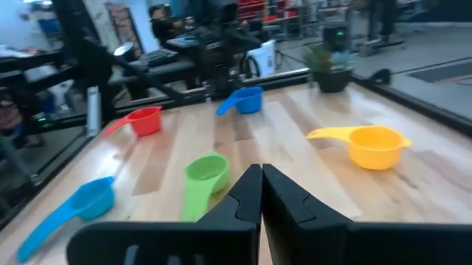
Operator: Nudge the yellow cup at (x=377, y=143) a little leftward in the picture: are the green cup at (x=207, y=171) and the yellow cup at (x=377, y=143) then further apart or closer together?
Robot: closer together
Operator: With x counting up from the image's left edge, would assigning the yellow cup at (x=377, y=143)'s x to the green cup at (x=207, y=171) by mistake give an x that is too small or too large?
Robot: too large
